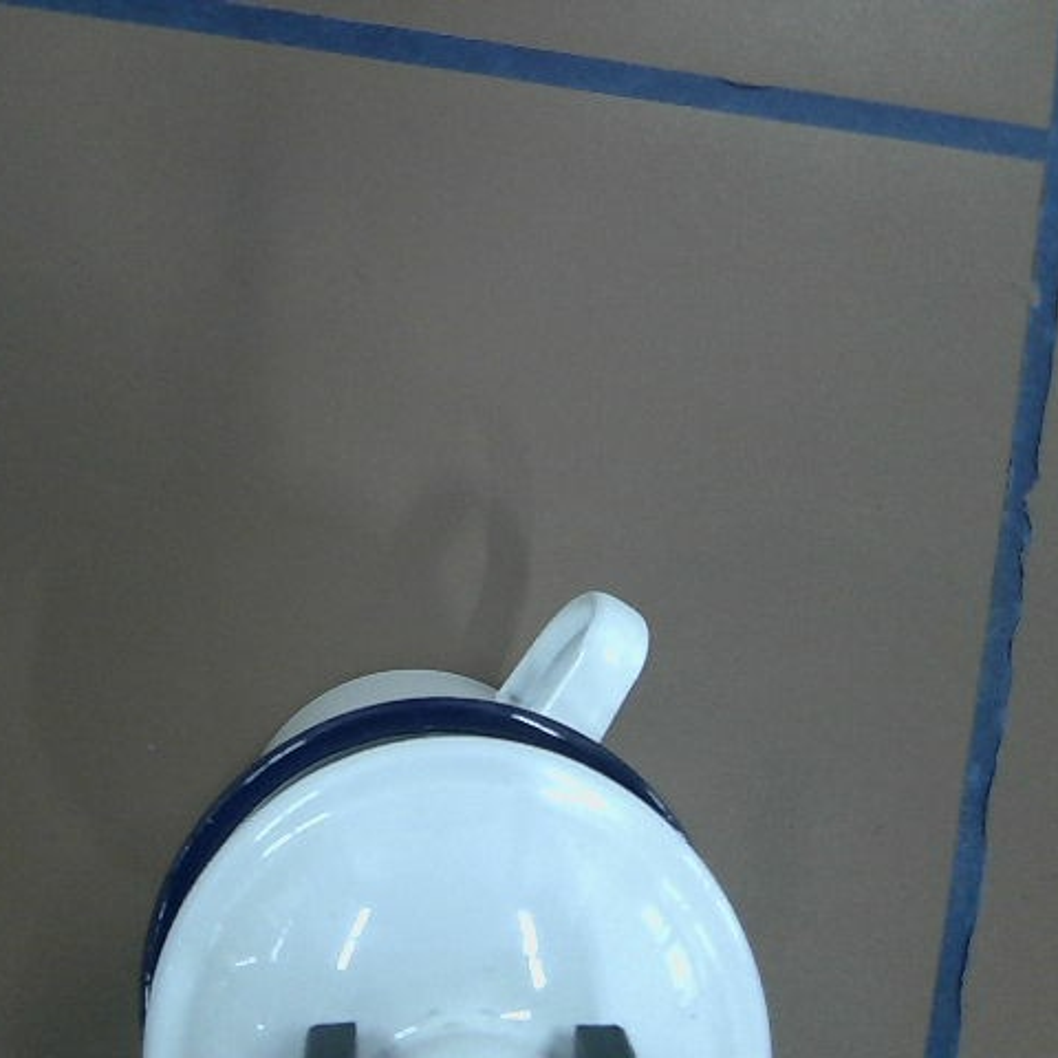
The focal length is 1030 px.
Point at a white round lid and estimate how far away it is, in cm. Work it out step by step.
Position in the image: (455, 893)
Opposite edges: (186, 895), (724, 895)
Size in the image = 724 - 186 = 538 px
Real size ≈ 8.7 cm
Depth = focal length * real size / size in the image = 1030 * 8.7 / 538 = 16.7 cm
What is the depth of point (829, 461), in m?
0.292
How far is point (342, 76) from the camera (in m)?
0.289
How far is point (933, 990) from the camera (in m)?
0.293
